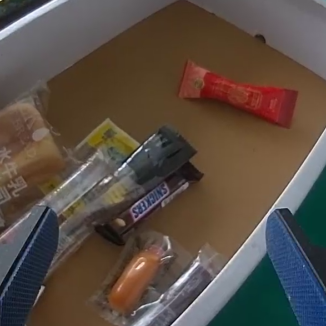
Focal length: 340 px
depth of the spot at (35,68) Somewhere near 14.3 inches.
How much distance separates the camera from the red packet located at (238,93)? It's roughly 14.4 inches from the lens.
Which is at a greater distance from the camera, the spot at (195,158) or the spot at (4,222)? The spot at (195,158) sits farther back.
Guess how far the spot at (146,37) is from the lens. 17.2 inches or so.
